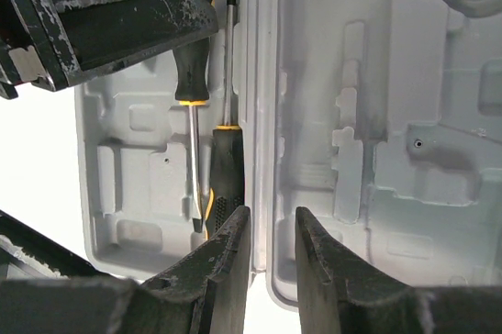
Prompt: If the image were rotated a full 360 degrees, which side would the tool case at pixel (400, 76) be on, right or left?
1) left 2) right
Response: 2

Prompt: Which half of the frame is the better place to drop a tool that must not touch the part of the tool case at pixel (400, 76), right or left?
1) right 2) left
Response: 2

